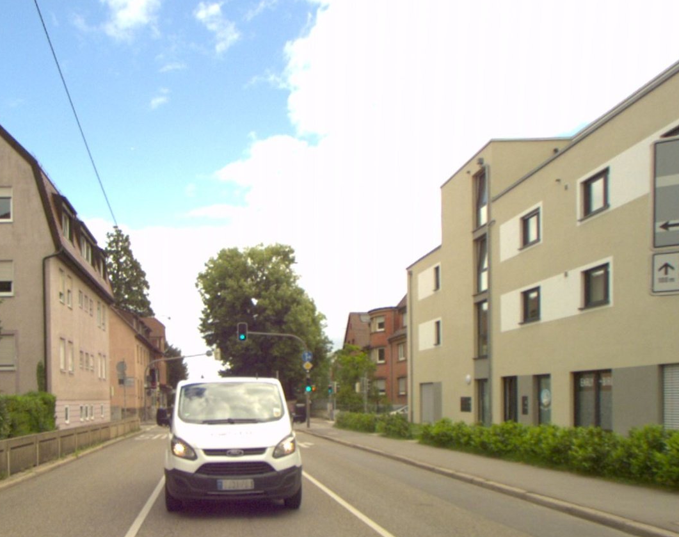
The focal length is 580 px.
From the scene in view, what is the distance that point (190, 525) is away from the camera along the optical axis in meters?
7.19

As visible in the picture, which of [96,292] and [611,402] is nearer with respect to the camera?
[611,402]

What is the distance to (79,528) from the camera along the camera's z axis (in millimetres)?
6883

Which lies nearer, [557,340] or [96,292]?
[557,340]

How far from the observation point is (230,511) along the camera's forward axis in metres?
8.43

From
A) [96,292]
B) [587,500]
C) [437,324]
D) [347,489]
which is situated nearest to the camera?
[587,500]

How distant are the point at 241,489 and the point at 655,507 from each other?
19.9ft

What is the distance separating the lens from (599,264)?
67.6ft

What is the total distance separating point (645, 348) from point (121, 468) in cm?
1470

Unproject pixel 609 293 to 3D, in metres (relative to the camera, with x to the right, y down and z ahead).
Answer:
(7.82, 1.00, 20.25)

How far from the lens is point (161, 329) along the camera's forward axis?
70169mm

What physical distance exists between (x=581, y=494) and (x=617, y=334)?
31.5 ft

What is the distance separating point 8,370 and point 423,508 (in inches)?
686

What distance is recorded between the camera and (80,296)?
25541 millimetres

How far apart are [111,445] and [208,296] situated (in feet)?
139

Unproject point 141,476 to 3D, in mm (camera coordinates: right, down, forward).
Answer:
(-4552, 4660, 12256)

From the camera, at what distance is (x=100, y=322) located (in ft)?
97.7

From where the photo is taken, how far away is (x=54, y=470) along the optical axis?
12.8 m

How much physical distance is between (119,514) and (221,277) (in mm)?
50844

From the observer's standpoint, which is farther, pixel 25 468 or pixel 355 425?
pixel 355 425

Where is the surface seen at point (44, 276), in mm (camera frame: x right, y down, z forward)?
(-11239, 42, 20893)

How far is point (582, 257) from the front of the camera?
70.3 feet

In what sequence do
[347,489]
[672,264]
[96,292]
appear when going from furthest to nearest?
1. [96,292]
2. [347,489]
3. [672,264]
